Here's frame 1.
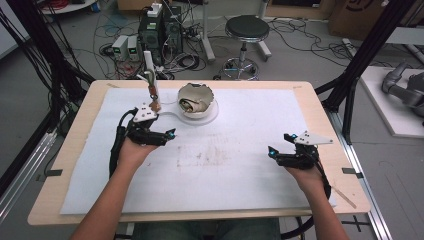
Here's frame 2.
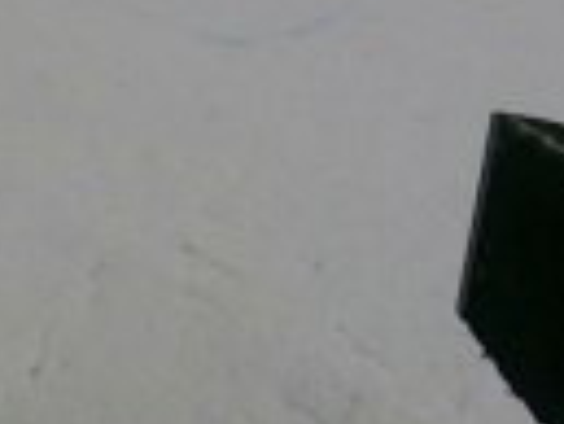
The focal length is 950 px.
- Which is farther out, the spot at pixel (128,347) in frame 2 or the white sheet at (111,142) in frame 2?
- The white sheet at (111,142) in frame 2.
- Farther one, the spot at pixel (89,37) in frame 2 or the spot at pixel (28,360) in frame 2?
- The spot at pixel (89,37) in frame 2.
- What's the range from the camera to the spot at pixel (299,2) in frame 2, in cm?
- 26.0cm.
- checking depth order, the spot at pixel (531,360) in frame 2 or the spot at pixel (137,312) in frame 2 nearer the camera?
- The spot at pixel (531,360) in frame 2.
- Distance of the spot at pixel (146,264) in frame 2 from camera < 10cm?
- Nope.
